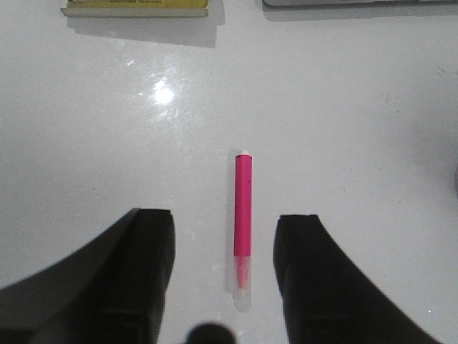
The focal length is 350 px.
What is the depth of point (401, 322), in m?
0.07
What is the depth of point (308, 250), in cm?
9.6
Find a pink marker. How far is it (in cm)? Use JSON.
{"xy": [242, 223], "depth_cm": 31.6}
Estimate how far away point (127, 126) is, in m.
0.35
